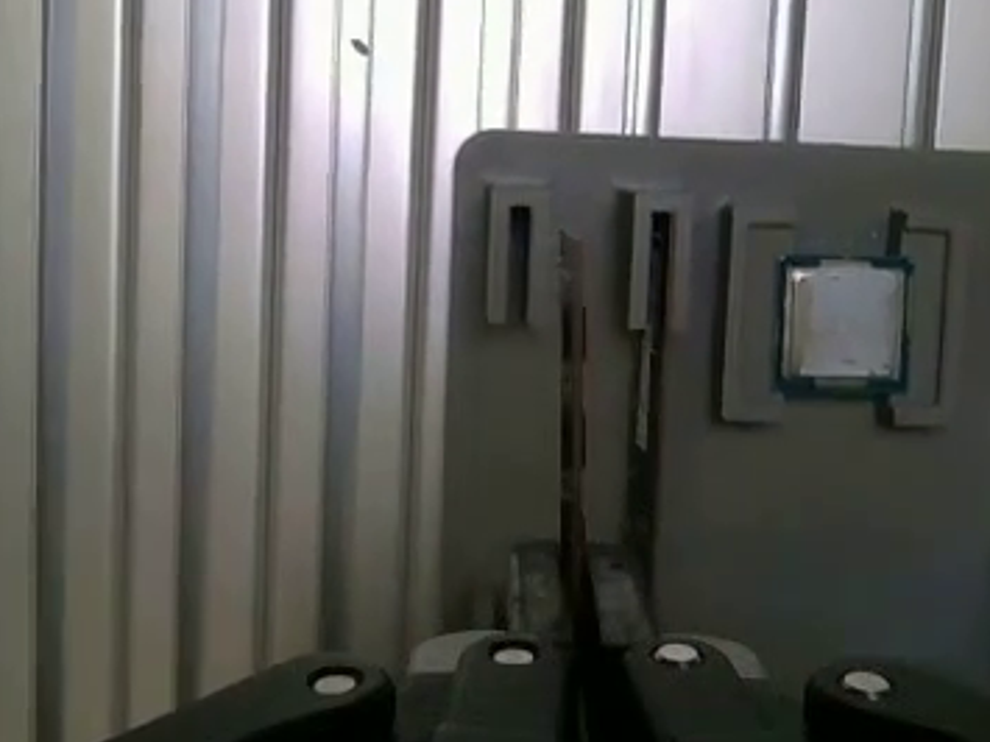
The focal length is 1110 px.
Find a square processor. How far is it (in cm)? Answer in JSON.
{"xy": [843, 305], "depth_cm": 29.0}
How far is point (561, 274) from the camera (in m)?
0.288
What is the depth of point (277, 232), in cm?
30.2
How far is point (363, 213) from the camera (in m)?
0.302
